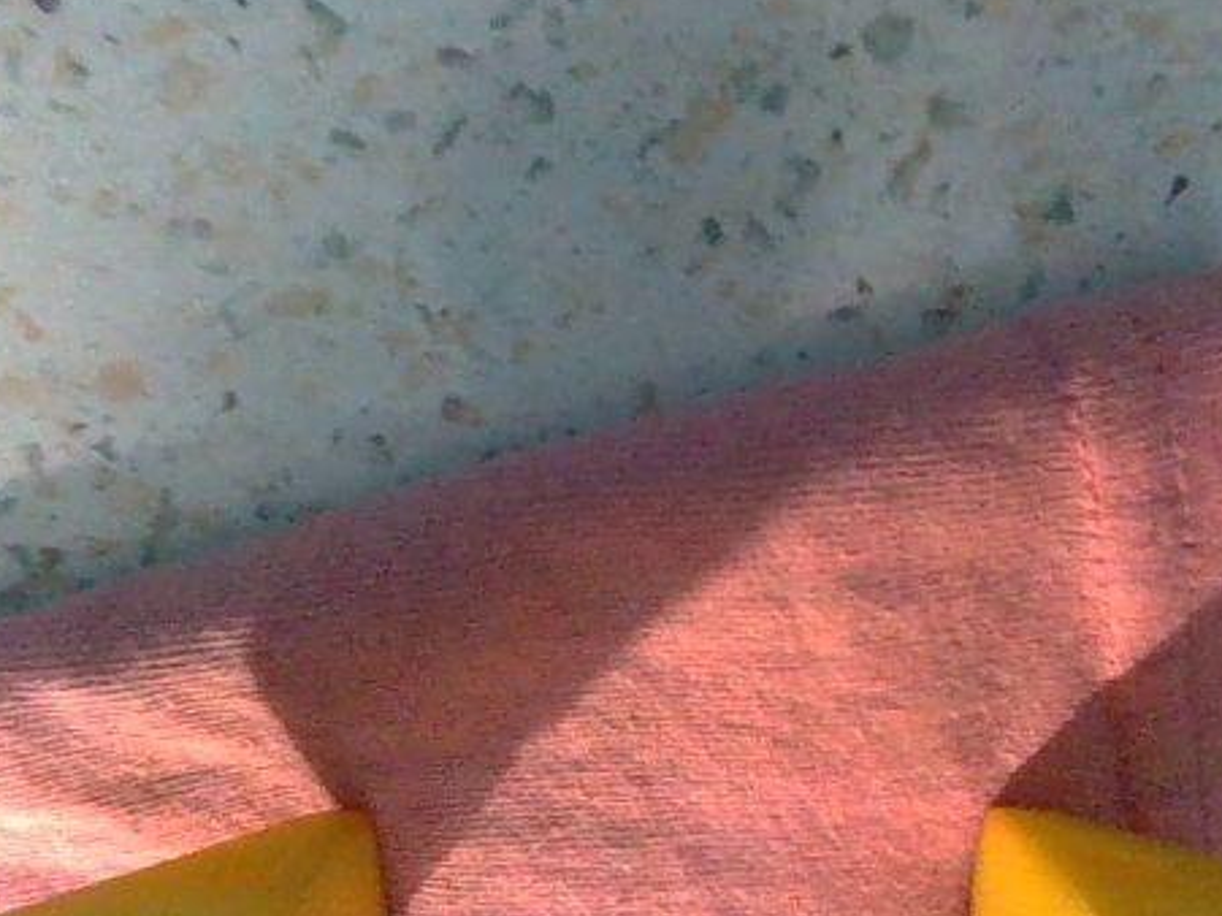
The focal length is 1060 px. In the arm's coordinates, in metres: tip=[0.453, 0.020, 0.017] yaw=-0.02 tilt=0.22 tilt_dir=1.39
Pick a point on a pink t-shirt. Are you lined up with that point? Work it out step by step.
Pink t-shirt: pixel (741, 624)
Going straight down, the gripper lands at: (678, 865)
Gap right in the picture ≈ 0.005 m
Gap up in the picture ≈ 0.024 m
Picture right, in the arm's axes = (cos(yaw), sin(yaw)) = (cos(-0.02), sin(-0.02)) = (1.000, -0.020)
Picture up, in the arm's axes = (-sin(yaw), cos(yaw)) = (0.020, 1.000)
Move = gap right × picture right + gap up × picture up = 0.005 × (1.000, -0.020) + 0.024 × (0.020, 1.000) = (0.005, 0.024) m
Goal = tip + move = (0.453, 0.020) + (0.005, 0.024) = (0.458, 0.044) m
Length of the move = √(0.005² + 0.024²) = 0.025 m
Lined up (within 0.02 m)? 0.025 ≥ 0.02, so no
